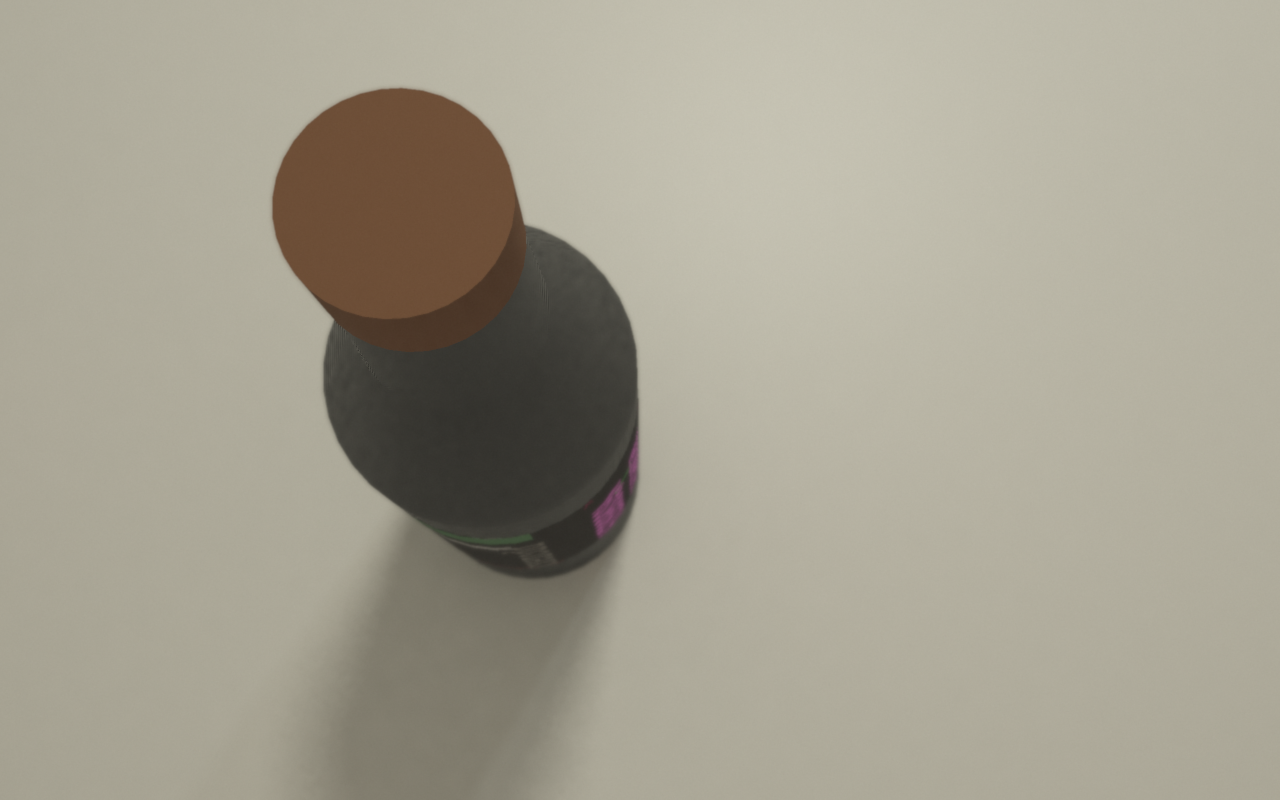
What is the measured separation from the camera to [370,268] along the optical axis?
0.545ft

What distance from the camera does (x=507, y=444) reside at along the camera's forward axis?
230 millimetres

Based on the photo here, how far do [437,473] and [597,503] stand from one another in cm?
6.1

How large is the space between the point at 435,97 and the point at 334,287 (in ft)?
0.089

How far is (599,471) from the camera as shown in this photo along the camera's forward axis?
0.256 metres

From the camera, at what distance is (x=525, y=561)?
330 millimetres

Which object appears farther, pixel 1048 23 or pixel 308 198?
pixel 1048 23

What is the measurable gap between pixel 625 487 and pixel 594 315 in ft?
0.294

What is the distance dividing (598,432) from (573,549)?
0.305 feet

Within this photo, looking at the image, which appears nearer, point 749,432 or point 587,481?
point 587,481

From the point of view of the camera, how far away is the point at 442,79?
41.9 centimetres

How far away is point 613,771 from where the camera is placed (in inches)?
14.87

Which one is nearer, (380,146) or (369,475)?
(380,146)

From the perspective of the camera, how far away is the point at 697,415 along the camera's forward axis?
398mm

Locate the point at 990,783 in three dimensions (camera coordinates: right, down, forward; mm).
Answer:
(97, 106, 377)

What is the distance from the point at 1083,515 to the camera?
392mm

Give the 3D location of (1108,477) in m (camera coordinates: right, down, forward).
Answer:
(0.135, 0.022, 0.394)

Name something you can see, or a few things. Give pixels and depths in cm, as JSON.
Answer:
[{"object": "bottle", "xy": [461, 335], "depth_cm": 17.9}]
